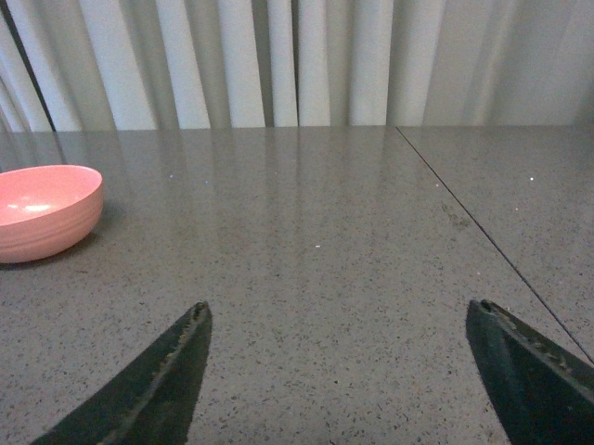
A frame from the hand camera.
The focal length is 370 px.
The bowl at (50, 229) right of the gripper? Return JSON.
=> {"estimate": false}
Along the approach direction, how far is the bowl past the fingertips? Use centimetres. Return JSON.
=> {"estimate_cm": 19.0}
